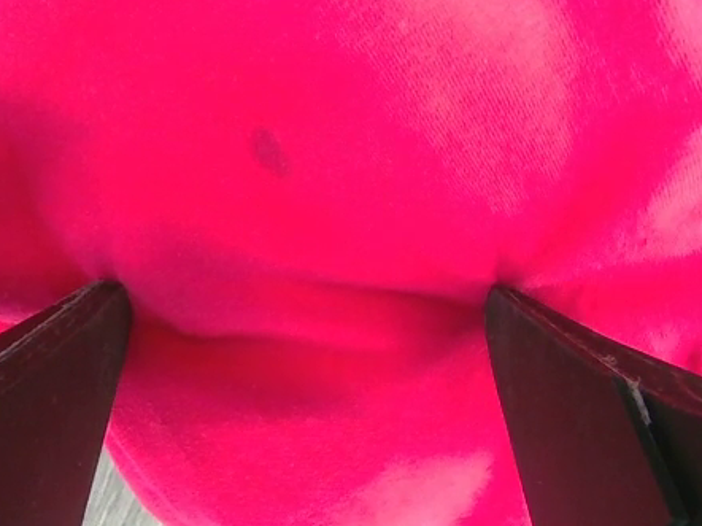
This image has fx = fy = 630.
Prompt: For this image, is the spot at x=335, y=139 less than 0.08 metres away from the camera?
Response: no

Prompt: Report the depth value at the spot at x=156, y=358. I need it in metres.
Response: 0.146 metres

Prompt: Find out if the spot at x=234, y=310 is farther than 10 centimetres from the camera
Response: yes

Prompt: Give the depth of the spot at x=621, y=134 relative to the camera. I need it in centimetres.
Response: 12.7 centimetres

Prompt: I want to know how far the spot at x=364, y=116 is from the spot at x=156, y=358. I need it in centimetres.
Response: 7.4 centimetres

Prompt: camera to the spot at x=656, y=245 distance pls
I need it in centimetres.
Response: 13.6 centimetres

